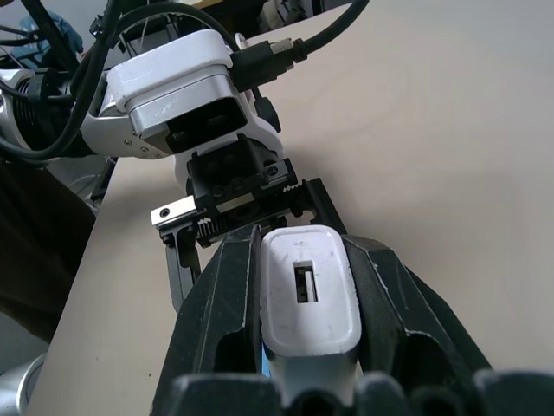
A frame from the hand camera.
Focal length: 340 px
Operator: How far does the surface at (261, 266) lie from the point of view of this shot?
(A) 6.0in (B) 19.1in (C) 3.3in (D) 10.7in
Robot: C
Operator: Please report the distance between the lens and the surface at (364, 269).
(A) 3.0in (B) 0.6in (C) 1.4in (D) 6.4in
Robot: A
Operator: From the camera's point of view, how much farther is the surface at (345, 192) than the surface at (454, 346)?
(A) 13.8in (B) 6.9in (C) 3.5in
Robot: B
